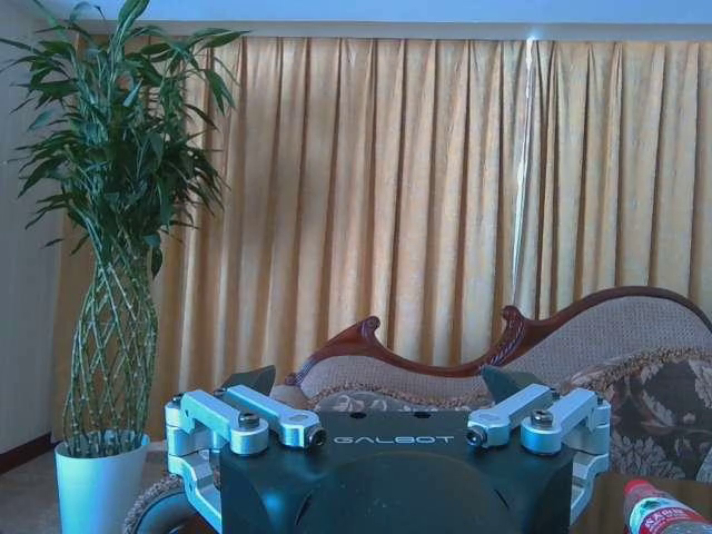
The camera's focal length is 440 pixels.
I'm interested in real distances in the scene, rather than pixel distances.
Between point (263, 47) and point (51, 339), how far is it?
Best guess: 2011mm.

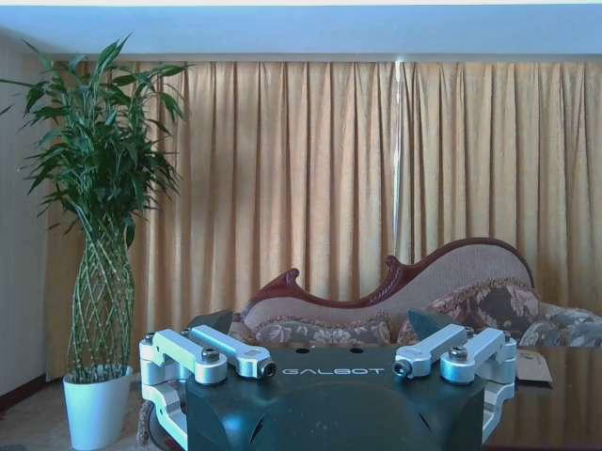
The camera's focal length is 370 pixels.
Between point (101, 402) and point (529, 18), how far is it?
Best guess: 3058mm.

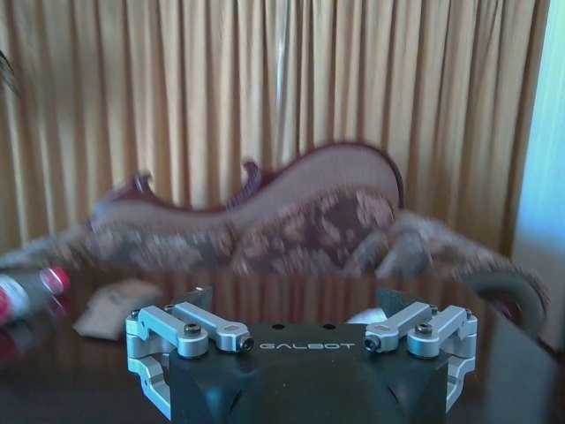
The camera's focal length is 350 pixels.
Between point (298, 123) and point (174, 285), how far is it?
Best guess: 1879mm.

